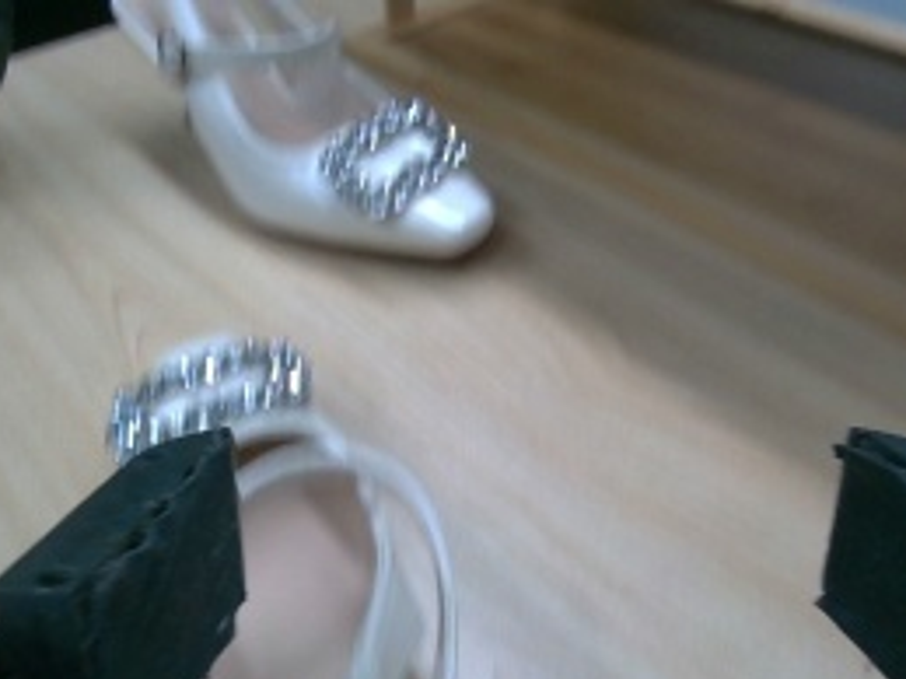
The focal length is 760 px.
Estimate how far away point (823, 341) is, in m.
0.279
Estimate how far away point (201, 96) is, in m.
0.317
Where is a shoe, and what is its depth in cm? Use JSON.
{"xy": [337, 155], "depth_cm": 29.7}
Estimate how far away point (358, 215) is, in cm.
29.5
